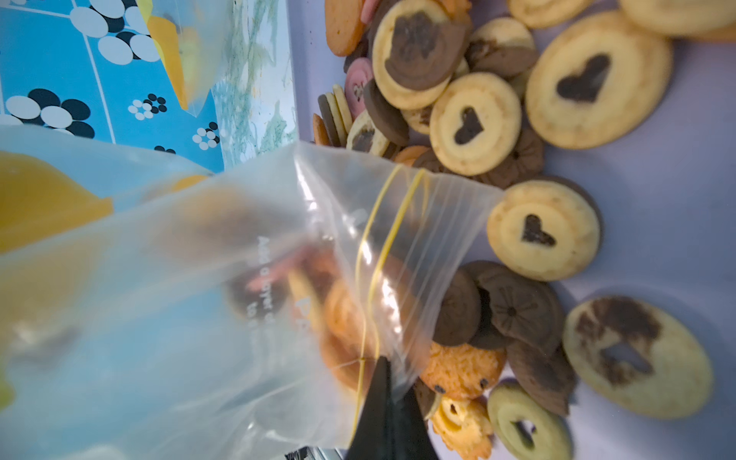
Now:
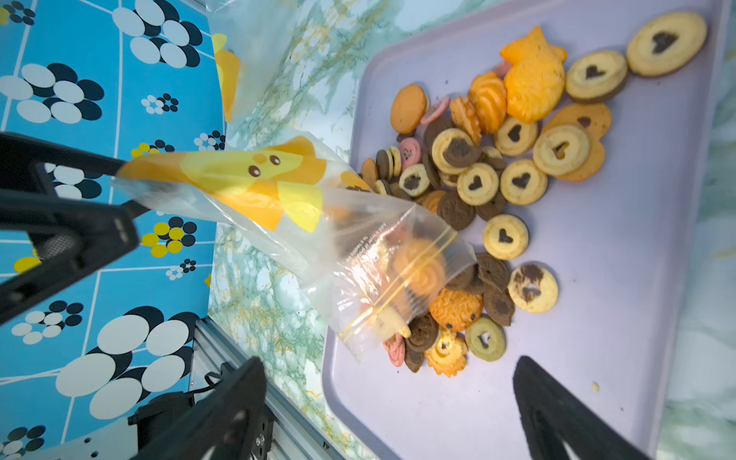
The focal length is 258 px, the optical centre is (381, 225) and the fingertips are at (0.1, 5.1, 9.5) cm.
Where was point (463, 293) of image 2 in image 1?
[466, 344]
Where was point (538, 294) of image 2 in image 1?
[644, 374]
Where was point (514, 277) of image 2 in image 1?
[575, 324]
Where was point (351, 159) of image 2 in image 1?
[300, 123]
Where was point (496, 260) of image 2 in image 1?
[527, 280]
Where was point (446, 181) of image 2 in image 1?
[418, 127]
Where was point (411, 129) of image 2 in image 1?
[356, 42]
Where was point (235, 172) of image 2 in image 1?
out of view
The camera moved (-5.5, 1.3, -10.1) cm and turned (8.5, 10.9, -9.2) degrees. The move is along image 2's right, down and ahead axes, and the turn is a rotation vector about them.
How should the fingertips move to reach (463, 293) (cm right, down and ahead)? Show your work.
Match in image 1: (466, 344)
Lens distortion: small
Corrected for the turn = (466, 344) rotated by (-8.5, -10.9, 9.2) degrees = (395, 397)
Shift in y = 397 - 293 = 104 px
Pixels from centre = 397 - 225 = 172 px
Depth = (focal length * move down - pixels from centre * move ahead) / shift = (258 * 1.3 - 172 * (-10.1)) / 104 = (335.4 - (-1737.2)) / 104 = 2072.6 / 104 = 19.9 cm
Right of the camera ≈ 6.3 cm
Down from the camera ≈ 4.9 cm
From the fingertips = (right, down, depth) - fingertips = (6.3, 4.9, 19.9) - (0.1, 5.1, 9.5) = (6.2, -0.2, 10.4) cm
Is that point where the fingertips would close? no
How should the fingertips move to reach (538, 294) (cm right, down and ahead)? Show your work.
Match in image 1: (644, 374)
Lens distortion: small
Corrected for the turn = (644, 374) rotated by (-8.5, -10.9, 9.2) degrees = (553, 438)
Shift in y = 438 - 294 = 144 px
Pixels from centre = 438 - 225 = 213 px
Depth = (focal length * move down - pixels from centre * move ahead) / shift = (258 * 1.3 - 213 * (-10.1)) / 144 = (335.4 - (-2151.3)) / 144 = 2486.7 / 144 = 17.3 cm
Right of the camera ≈ 10.5 cm
Down from the camera ≈ 4.3 cm
From the fingertips = (right, down, depth) - fingertips = (10.5, 4.3, 17.3) - (0.1, 5.1, 9.5) = (10.4, -0.8, 7.8) cm
Is that point where the fingertips would close? no
